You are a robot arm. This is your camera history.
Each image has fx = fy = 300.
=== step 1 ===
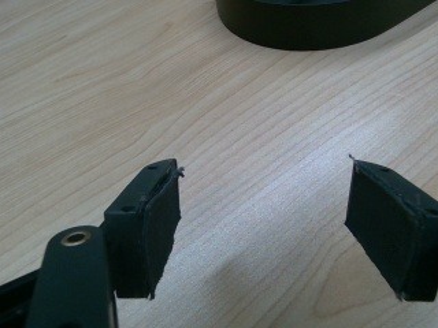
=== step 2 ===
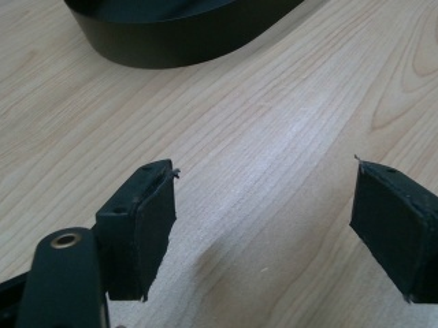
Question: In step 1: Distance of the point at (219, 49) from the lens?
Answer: 21.0 centimetres

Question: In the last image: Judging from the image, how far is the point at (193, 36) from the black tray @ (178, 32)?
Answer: 0.9 centimetres

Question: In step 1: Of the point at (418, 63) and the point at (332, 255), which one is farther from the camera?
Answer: the point at (418, 63)

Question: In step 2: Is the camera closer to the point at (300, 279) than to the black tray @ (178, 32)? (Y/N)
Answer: Y

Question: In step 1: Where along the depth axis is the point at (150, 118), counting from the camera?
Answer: 18.4 centimetres

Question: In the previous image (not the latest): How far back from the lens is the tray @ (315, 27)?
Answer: 17.9 centimetres

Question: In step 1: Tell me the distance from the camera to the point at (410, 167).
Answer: 13.3 centimetres

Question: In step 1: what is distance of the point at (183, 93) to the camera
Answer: 19.1 centimetres

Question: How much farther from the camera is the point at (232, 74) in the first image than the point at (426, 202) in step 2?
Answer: 12.5 centimetres

